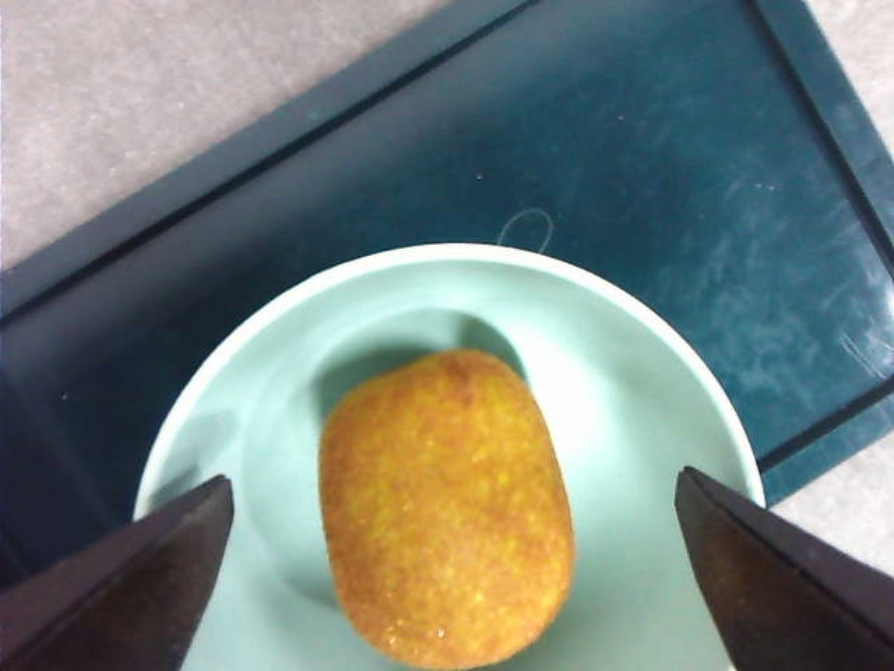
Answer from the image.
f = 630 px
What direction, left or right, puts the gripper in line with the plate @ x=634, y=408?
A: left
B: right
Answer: B
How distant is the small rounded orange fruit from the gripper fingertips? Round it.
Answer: 1 cm
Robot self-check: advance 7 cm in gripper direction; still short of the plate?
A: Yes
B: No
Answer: B
